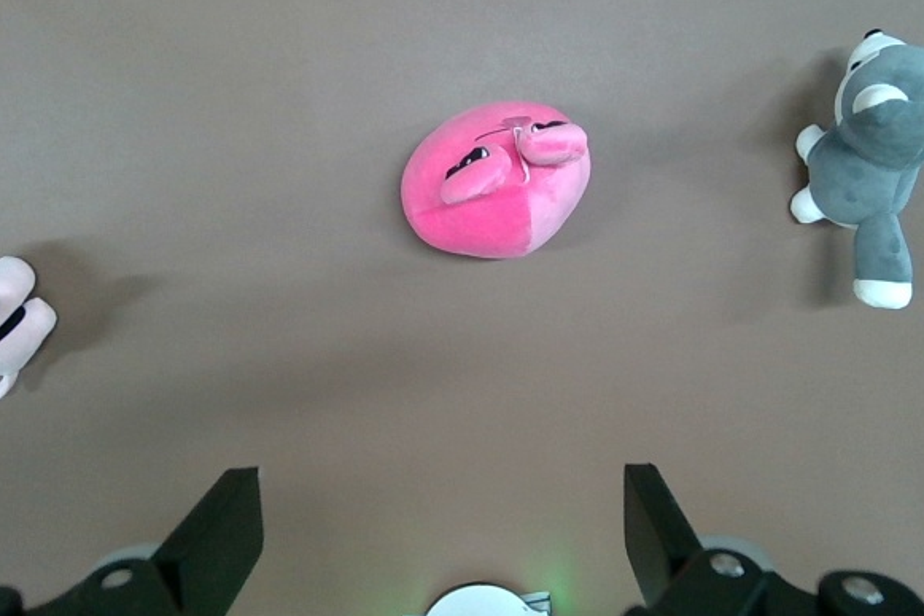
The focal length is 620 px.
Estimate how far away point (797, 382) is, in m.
0.75
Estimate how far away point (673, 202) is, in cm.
70.6
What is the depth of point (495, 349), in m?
0.71
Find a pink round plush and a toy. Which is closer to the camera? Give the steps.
Pink round plush: pixel (492, 183), depth ~ 50.8 cm
Toy: pixel (11, 327), depth ~ 61.6 cm
Compare the depths: 50.8 < 61.6
Closer: pink round plush
